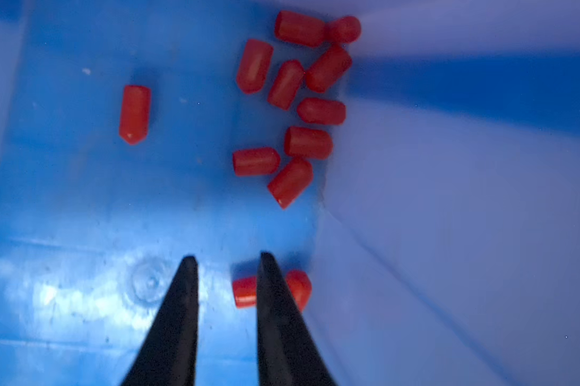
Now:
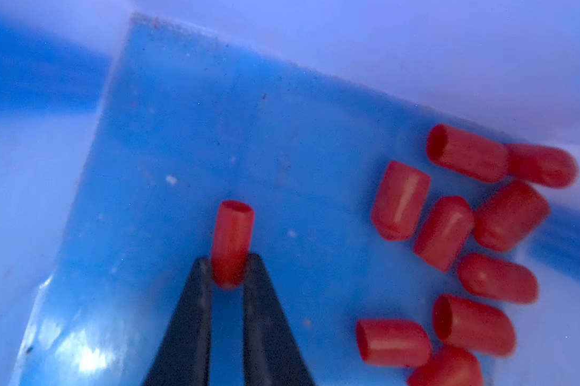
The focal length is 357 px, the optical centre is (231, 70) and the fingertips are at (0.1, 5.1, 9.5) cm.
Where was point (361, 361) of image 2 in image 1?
[235, 175]
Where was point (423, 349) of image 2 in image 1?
[274, 161]
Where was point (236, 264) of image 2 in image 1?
[141, 125]
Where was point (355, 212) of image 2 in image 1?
[226, 79]
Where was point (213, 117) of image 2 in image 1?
[114, 21]
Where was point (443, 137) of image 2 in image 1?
[280, 18]
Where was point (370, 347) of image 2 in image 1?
[239, 164]
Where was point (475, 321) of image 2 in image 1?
[306, 139]
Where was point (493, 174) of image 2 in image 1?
[315, 40]
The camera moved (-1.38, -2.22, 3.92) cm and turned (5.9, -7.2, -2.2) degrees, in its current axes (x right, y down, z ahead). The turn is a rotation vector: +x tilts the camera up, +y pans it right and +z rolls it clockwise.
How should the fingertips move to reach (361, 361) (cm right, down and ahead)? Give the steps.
In image 1: (235, 175)
Lens distortion: small
With the camera's turn undone = (235, 175) rotated by (-5.9, 7.2, 2.2) degrees = (276, 218)
Disparity in y = 218 - 361 = -143 px
Pixels from centre = 218 - 70 = 148 px
Depth = (focal length * move down - pixels from centre * move ahead) / disparity = (357 * (-2.22) - 148 * 3.92) / (-143) = (-792.54 - 580.16) / (-143) = -1372.7 / (-143) = 9.6 cm
Right of the camera ~ 3.5 cm
Down from the camera ~ 7.3 cm
From the fingertips = (right, down, depth) - fingertips = (3.5, 7.3, 9.6) - (0.1, 5.1, 9.5) = (3.4, 2.2, 0.1) cm
Would the fingertips close on that exact spot? no
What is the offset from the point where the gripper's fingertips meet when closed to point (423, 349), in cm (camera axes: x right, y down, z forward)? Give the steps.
In image 1: (274, 161)
Lens distortion: small
With the camera's turn undone = (274, 161) rotated by (-5.9, 7.2, 2.2) degrees = (318, 207)
Disparity in y = 207 - 349 = -142 px
Pixels from centre = 207 - 70 = 137 px
Depth = (focal length * move down - pixels from centre * move ahead) / disparity = (357 * (-2.22) - 137 * 3.92) / (-142) = (-792.54 - 537.04) / (-142) = -1329.58 / (-142) = 9.4 cm
Right of the camera ~ 5.1 cm
Down from the camera ~ 6.9 cm
From the fingertips = (right, down, depth) - fingertips = (5.1, 6.9, 9.4) - (0.1, 5.1, 9.5) = (5.0, 1.8, -0.1) cm
Would the fingertips close on that exact spot? no
